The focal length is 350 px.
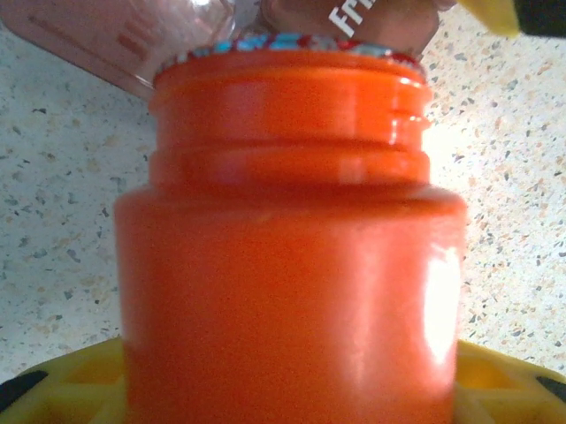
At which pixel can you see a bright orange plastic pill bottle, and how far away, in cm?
(291, 264), 4.3 cm

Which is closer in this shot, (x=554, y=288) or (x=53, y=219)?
(x=53, y=219)

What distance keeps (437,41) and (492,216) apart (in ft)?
0.219

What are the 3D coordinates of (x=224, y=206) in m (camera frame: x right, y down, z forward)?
(-0.008, -0.001, 0.044)

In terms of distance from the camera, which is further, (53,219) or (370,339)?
(53,219)

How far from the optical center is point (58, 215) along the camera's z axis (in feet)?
0.333

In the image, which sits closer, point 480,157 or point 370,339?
point 370,339

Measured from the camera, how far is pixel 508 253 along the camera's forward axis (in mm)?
135

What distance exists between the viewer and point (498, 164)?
0.403ft

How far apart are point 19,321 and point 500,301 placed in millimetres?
177

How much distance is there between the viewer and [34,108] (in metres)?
0.092

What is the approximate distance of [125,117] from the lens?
97mm

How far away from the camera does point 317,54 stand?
0.147 ft

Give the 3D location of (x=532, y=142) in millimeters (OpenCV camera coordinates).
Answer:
(90, -25, 123)

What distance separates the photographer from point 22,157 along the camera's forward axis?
0.313ft

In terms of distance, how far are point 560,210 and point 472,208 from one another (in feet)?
0.129

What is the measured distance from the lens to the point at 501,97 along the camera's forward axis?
11.6cm
